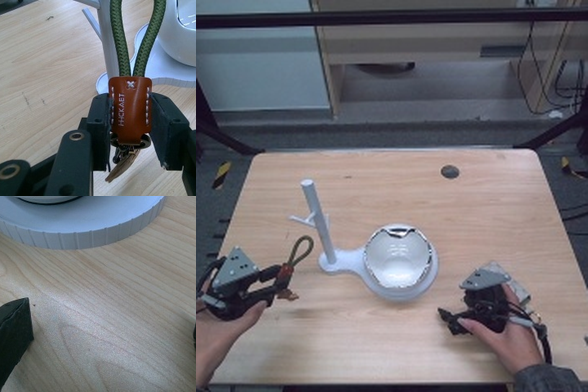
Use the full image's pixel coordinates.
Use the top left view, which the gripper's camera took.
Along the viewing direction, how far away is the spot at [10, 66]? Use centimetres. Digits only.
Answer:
32.9
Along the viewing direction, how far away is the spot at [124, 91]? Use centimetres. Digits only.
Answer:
9.1
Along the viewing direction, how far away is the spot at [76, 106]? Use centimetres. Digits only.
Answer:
26.2
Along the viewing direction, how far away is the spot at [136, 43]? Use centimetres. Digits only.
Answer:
31.3
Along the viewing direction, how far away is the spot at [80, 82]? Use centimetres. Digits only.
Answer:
28.8
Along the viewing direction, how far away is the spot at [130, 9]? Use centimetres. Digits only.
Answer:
39.1
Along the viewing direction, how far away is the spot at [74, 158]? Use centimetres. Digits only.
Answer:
6.2
